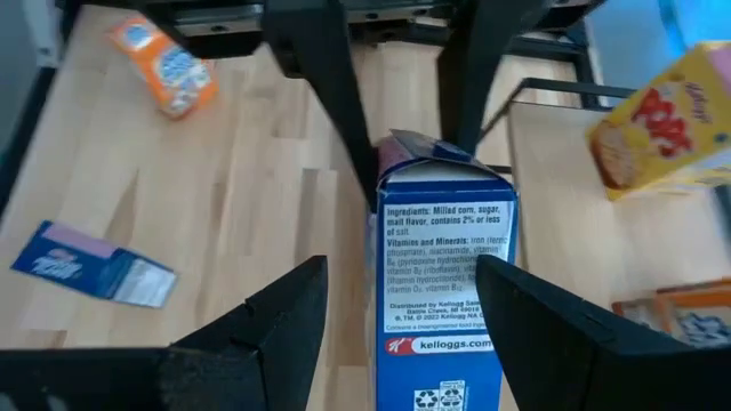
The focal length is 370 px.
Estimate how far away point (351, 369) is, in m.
0.400
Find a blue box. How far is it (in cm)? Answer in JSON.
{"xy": [66, 257], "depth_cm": 28.4}
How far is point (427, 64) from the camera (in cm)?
55.2
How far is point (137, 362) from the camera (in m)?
0.035
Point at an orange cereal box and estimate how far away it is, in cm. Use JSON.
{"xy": [178, 75], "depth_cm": 41.6}
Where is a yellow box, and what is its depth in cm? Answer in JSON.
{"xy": [658, 142], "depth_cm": 28.4}
